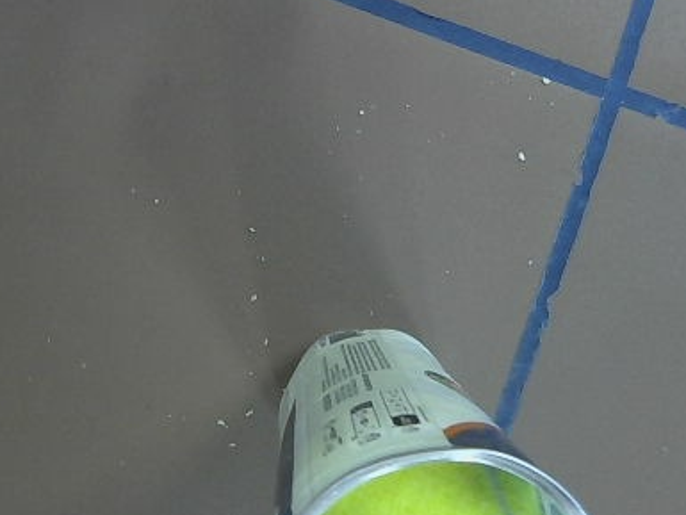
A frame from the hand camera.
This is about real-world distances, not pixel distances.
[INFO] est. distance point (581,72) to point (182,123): 188 mm.
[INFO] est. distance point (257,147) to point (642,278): 193 mm.
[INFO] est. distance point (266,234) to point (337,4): 111 mm.
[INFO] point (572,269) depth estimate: 390 mm.
